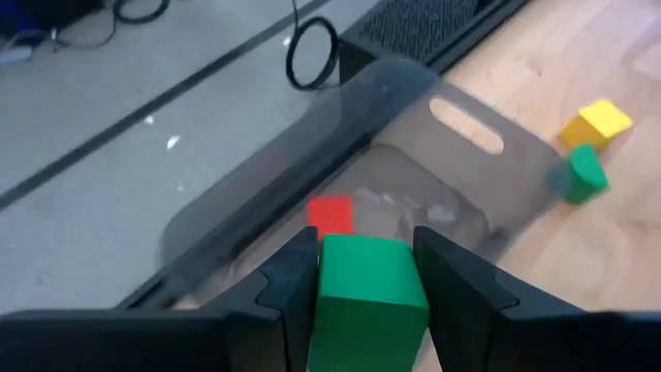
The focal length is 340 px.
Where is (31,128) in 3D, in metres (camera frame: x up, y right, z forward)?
(0.259, -1.287, 1.412)

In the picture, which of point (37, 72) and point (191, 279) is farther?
point (37, 72)

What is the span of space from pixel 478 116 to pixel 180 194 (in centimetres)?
121.0

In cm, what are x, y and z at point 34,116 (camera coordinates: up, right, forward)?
(31.9, -130.2, 144.3)

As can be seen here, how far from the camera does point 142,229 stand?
116.6 centimetres

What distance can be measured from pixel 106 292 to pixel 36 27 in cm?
149.8

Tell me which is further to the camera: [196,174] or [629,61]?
[196,174]

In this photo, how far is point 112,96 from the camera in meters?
1.477

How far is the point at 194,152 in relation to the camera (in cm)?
131.1

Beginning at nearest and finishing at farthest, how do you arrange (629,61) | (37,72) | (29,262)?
(629,61) → (29,262) → (37,72)

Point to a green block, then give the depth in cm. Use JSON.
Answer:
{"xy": [368, 295], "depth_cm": 8.0}

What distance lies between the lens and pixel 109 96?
4.847 ft

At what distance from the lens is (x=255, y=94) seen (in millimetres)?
1444

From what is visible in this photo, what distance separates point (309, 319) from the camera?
88 millimetres

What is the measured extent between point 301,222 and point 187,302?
0.096m

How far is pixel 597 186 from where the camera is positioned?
0.767 ft

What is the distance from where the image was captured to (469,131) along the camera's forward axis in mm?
294

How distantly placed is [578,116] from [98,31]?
2.128 metres
